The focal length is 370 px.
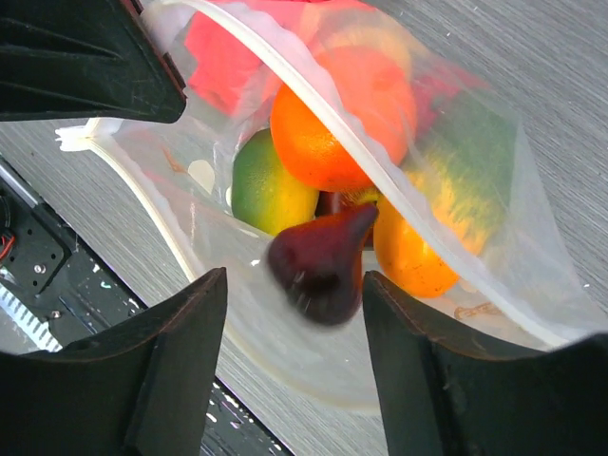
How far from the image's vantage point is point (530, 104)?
29.4 centimetres

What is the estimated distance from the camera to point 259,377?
0.36 metres

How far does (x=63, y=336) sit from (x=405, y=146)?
41.6cm

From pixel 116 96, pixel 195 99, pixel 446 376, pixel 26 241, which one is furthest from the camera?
pixel 26 241

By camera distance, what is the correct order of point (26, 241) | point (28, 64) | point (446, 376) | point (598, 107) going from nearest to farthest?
point (446, 376), point (28, 64), point (598, 107), point (26, 241)

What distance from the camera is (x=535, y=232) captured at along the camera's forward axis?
297mm

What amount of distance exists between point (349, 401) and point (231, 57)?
32.9 centimetres

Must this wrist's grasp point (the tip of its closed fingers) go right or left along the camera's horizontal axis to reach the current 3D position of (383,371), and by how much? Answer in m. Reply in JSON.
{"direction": "right", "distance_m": 0.028}

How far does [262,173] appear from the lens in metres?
0.23

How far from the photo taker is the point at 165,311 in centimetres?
9.8

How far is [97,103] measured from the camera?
0.13m

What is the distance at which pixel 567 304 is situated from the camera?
0.958ft

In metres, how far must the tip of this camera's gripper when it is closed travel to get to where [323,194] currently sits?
0.10

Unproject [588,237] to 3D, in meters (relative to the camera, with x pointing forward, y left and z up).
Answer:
(0.290, -0.228, -0.004)

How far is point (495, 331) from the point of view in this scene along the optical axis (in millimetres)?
304

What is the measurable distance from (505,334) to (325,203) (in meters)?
0.19

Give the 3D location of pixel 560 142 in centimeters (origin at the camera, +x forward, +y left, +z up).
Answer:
(29.1, -20.6, 7.0)

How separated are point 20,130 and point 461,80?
455mm

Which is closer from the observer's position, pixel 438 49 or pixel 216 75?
pixel 438 49

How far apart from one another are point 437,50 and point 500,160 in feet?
0.34

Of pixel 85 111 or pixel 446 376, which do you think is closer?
pixel 446 376

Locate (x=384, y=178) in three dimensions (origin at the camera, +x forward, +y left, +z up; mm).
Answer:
(100, -23, 14)

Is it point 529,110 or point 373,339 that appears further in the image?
point 529,110

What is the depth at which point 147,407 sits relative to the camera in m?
0.07

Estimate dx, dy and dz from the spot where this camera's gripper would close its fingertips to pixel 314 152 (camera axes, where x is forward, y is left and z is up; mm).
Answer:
(33, -10, 57)

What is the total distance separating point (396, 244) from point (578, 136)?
0.21 m

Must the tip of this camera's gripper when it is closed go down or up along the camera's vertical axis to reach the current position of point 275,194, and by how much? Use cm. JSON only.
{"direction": "up", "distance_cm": 4.1}
